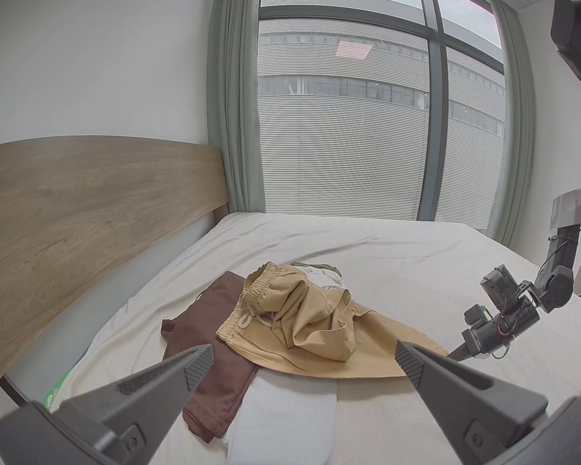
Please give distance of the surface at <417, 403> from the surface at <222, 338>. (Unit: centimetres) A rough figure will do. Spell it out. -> Thirty-seven centimetres
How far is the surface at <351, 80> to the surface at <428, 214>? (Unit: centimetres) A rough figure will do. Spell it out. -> One hundred twenty-one centimetres
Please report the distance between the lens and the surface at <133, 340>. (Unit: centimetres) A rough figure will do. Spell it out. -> Thirty-four centimetres
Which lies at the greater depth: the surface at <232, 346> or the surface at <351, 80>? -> The surface at <351, 80>
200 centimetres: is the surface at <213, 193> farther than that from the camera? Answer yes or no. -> No
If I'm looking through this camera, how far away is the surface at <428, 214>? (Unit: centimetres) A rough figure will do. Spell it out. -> One hundred thirty-nine centimetres
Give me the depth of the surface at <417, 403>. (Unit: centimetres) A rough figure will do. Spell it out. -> Twenty-three centimetres
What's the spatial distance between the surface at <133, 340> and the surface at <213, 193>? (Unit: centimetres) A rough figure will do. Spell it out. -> Ninety-six centimetres
